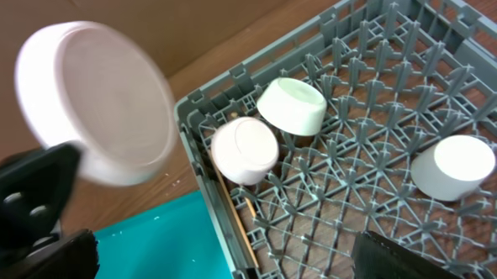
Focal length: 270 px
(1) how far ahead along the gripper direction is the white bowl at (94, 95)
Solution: About 16.6 centimetres.
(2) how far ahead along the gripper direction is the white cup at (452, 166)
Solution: About 21.5 centimetres.
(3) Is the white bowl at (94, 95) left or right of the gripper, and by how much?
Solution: Left by 11.8 centimetres.
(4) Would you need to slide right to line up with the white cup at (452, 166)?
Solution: Yes.
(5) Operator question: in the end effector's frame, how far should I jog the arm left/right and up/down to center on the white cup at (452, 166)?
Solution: Right by 27.2 centimetres; down by 8.8 centimetres.
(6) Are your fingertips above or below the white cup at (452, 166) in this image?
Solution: Below.
